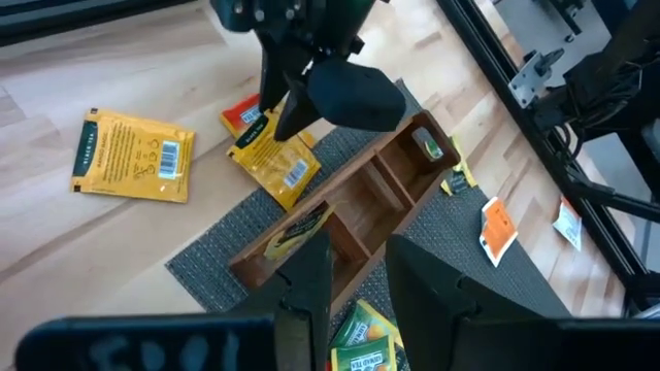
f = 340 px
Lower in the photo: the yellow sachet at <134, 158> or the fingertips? the fingertips
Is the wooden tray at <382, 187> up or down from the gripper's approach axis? down
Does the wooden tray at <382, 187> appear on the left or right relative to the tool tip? right
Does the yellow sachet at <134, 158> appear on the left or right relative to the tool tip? left
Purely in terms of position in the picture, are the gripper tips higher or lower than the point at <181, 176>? lower
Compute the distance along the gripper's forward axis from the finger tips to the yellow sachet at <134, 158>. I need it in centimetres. 14.5 cm
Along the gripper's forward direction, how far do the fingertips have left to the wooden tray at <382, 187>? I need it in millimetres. 239 mm
